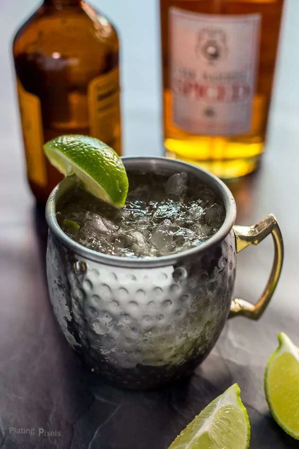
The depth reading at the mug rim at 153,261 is 41.1 cm.
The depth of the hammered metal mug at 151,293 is 42.0 cm.
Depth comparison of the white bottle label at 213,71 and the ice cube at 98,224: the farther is the white bottle label.
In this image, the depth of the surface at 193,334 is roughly 44.0 cm.
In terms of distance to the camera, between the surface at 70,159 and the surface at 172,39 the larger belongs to the surface at 172,39.
